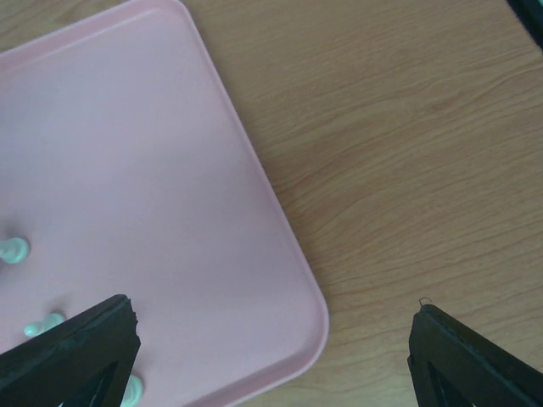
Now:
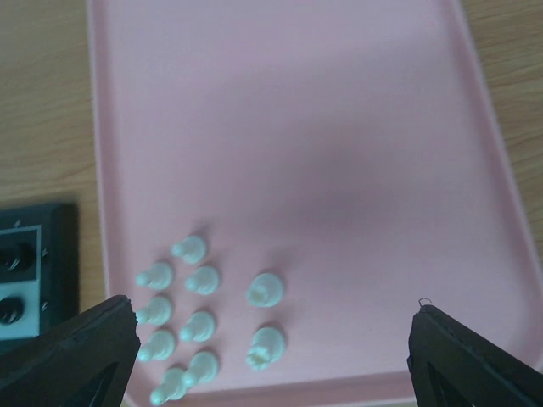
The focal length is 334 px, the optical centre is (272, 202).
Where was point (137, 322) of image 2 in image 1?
on the gripper
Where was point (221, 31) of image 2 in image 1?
[65, 132]
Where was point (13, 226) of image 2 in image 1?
out of view
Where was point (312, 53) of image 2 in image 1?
[142, 139]
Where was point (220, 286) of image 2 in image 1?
hidden
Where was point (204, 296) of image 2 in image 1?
hidden
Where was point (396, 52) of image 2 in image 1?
[205, 129]
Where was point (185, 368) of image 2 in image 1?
out of view
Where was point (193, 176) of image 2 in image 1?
[54, 258]
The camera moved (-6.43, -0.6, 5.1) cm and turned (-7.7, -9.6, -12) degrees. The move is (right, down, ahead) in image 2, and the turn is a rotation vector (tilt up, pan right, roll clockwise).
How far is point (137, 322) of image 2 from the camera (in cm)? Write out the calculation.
In image 1: it moves with the camera, so can't triangulate
Depth by eye ≈ 9.2 cm
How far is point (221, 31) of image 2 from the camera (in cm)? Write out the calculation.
In image 1: (65, 132)
Lens distortion: small
With the camera's turn undone = (65, 132) rotated by (7.7, 9.6, 12) degrees = (151, 56)
Disparity in x = 151 - 221 = -70 px
Pixels from centre = 151 - 272 = -121 px
Depth = (focal length · move right - pixels from centre · move ahead) / disparity = (334 · (-6.43) - (-121) · 5.1) / (-70) = (-2147.62 - (-617.1)) / (-70) = -1530.52 / (-70) = 21.9 cm
